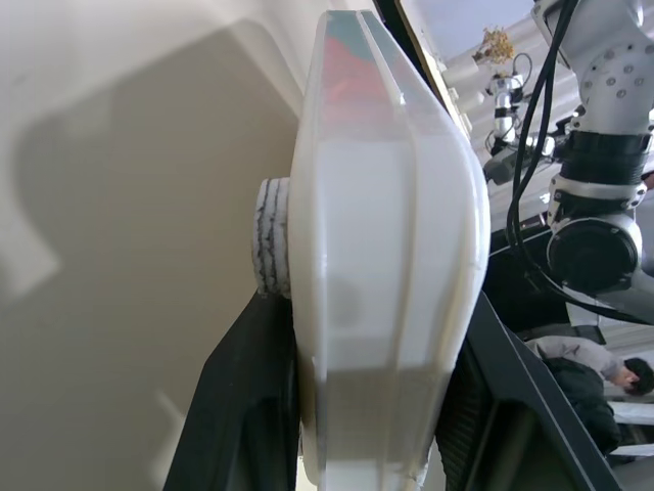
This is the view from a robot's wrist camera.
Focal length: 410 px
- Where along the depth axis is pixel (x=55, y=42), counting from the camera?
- About 106 millimetres
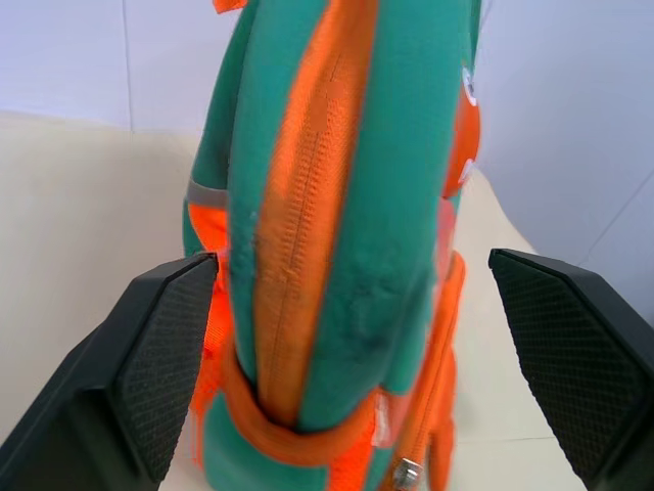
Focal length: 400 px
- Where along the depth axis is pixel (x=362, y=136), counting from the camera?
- About 82 millimetres
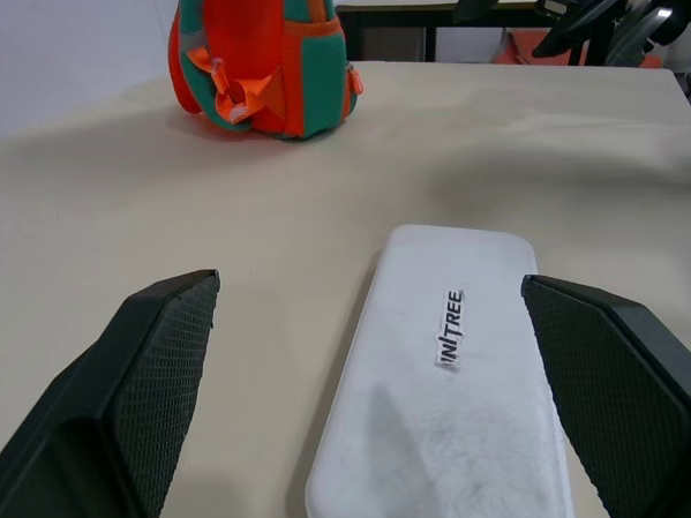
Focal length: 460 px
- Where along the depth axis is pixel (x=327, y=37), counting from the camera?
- About 384 millimetres
